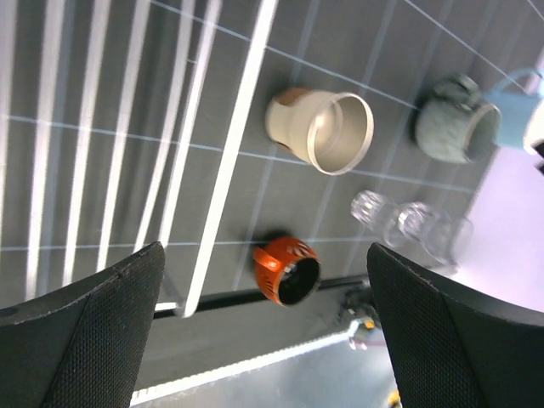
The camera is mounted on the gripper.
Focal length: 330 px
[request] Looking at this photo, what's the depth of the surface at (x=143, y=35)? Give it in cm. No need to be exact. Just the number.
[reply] 26
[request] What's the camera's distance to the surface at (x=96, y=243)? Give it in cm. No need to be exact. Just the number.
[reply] 31
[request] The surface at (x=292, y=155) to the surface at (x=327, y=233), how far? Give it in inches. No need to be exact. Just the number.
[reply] 6
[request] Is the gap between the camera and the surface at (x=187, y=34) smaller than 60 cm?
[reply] Yep
